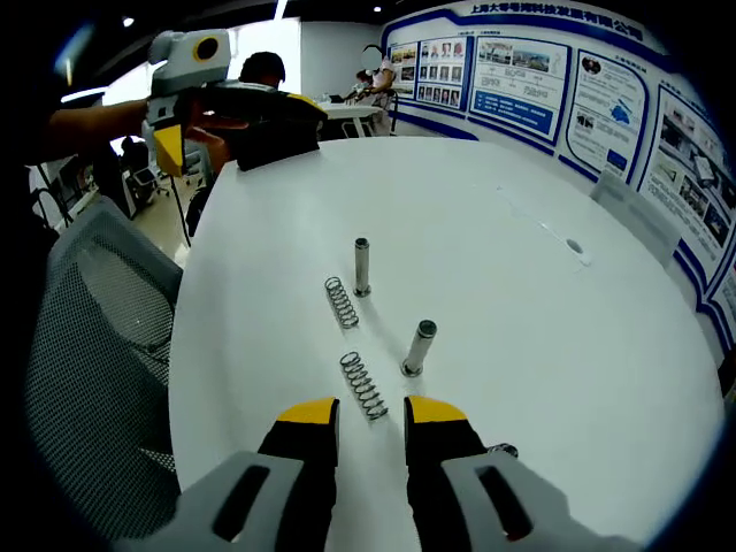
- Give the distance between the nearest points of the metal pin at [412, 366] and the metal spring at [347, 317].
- 5.2 centimeters
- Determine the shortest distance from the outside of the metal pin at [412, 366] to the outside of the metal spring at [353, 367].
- 2.5 centimeters
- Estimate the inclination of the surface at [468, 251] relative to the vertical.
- 90°
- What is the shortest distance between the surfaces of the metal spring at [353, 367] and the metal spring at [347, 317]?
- 2.4 centimeters
